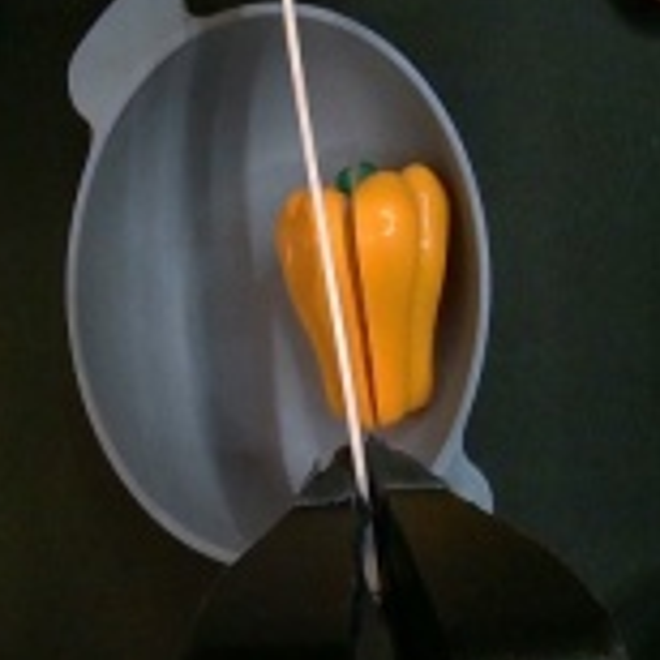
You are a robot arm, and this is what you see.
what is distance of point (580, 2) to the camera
22.4 cm.
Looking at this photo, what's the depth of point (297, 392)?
21.9 cm.
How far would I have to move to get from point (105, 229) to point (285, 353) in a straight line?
6.3 cm.
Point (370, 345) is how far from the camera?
18.1 cm.
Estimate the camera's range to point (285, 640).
7.4 cm.
